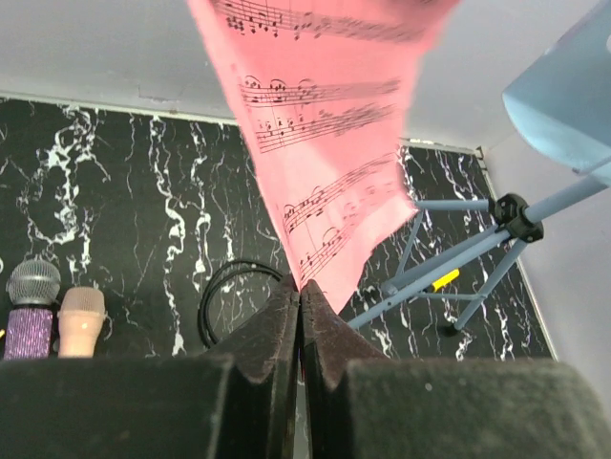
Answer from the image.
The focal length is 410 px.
[request] how far is the back wall at (x=52, y=48) from the table at (x=99, y=191) in real life
I need it in centimeters. Roughly is fine.
[reply] approx. 19 cm
[request] Compute the depth of the back wall at (x=52, y=48) in camera coordinates. I need it in centimeters. Roughly is fine.
[reply] approx. 54 cm
[request] closer one? the spot at (x=514, y=91) / the spot at (x=35, y=160)
[reply] the spot at (x=514, y=91)
[request] how about the table at (x=99, y=191), is it farther than 25 cm from the camera
[reply] yes
[request] What depth does the camera see the spot at (x=152, y=87) at in centimeters? Roughly is fine.
[reply] approx. 63 cm
[request] Along the viewing direction, how far away is the spot at (x=532, y=409) in centimeters? Roughly is fine.
[reply] approx. 3 cm
[request] For the log: distance between the spot at (x=35, y=160) and the spot at (x=370, y=290) in centimeters? Roughly is fine.
[reply] approx. 53 cm
